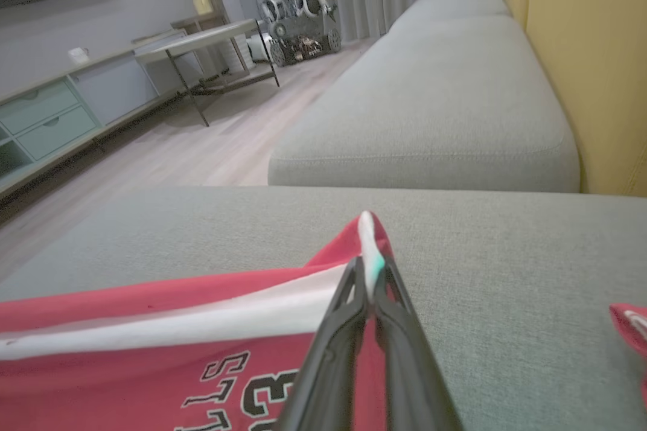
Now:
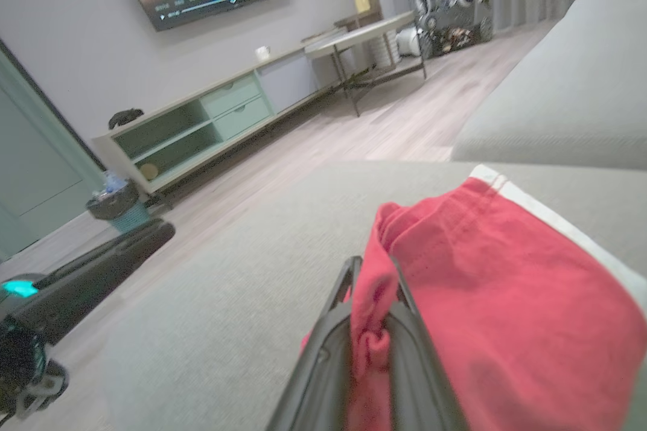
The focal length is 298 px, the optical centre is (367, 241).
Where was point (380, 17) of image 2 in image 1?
[225, 21]
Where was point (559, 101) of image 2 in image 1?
[346, 124]
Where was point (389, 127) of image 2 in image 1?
[240, 137]
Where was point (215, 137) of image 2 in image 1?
[19, 158]
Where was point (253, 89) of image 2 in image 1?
[69, 98]
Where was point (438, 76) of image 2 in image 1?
[291, 85]
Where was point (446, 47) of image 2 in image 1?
[298, 55]
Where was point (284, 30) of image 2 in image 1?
[107, 29]
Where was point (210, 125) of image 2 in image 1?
[10, 144]
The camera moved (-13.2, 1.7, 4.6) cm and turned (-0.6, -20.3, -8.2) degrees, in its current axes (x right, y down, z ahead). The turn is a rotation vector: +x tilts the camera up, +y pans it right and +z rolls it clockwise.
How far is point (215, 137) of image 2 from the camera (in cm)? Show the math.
Match in image 1: (19, 158)
Lens distortion: too large to triangulate
Depth by eye ≈ 203.5 cm
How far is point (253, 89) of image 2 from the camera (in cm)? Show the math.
Match in image 1: (69, 98)
Lens distortion: too large to triangulate
Depth by eye ≈ 207.0 cm
